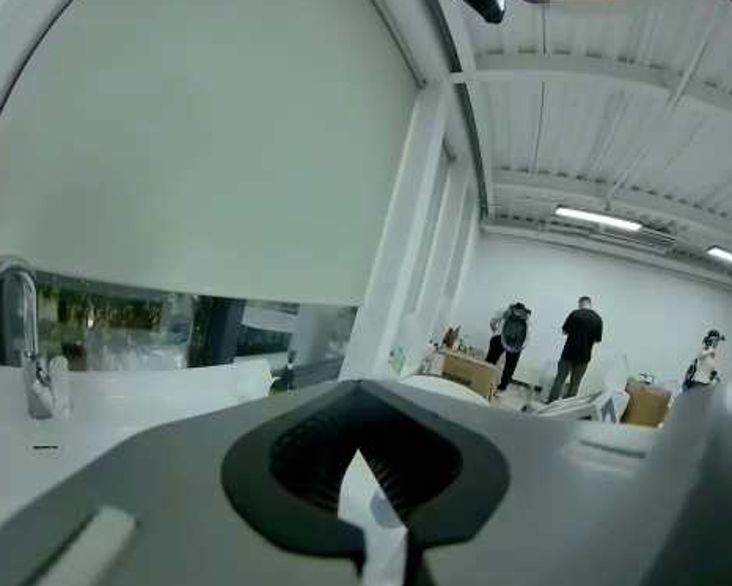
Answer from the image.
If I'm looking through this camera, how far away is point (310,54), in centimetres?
57.1 centimetres
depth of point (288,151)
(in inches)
26.1 inches
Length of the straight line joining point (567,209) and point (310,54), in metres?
3.293 metres
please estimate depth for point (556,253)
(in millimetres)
3334 millimetres
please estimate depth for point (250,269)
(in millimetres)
689 millimetres
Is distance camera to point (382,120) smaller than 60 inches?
yes
